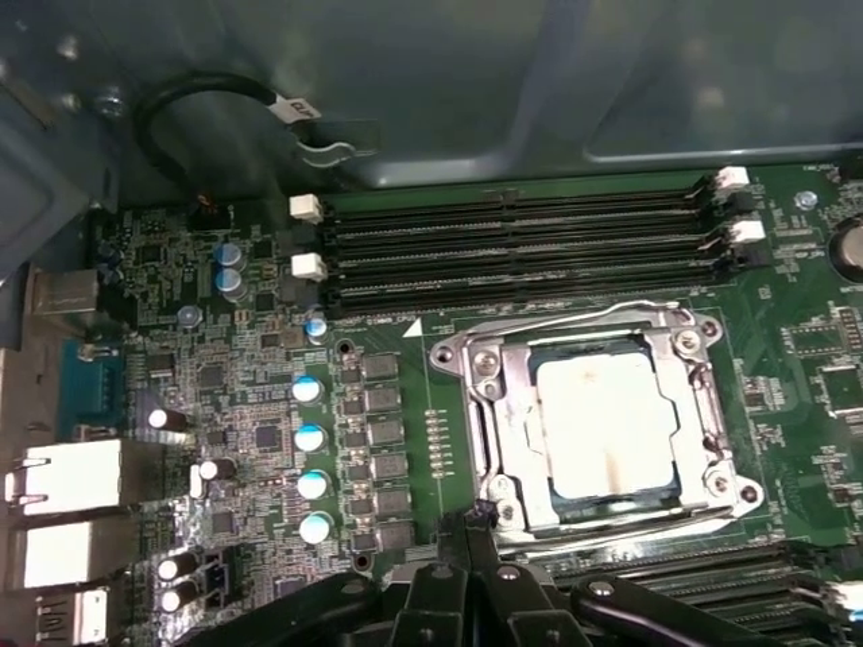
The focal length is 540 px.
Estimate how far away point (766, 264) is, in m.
0.18
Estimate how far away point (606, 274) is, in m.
0.19
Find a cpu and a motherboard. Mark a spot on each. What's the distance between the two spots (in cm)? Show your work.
Cpu: pixel (603, 425), depth ~ 17.0 cm
Motherboard: pixel (258, 406), depth ~ 17.2 cm
Gap across the image ~ 11.1 cm
Depth gap = 17.2 - 17.0 = 0.2 cm
Total distance = sqrt(gap across the image**2 + depth gap**2) = sqrt(11.1**2 + 0.2**2) = 11.1 cm
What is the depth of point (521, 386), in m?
0.17
